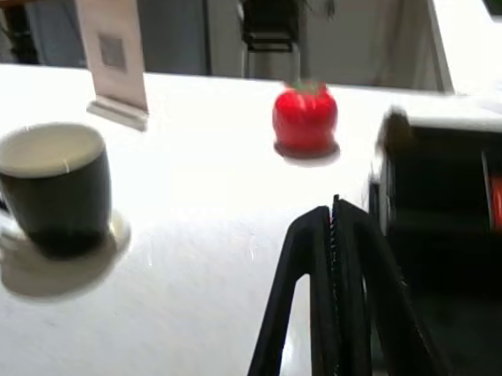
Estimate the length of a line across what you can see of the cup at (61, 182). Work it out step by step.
True size ≈ 11.5 cm
Edges: (14, 131), (107, 232)
Apparent size = √((107 − 14)² + (232 − 131)²) = 137 px
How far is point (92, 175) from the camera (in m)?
0.454
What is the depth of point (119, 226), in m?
0.534
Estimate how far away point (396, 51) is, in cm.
177.1
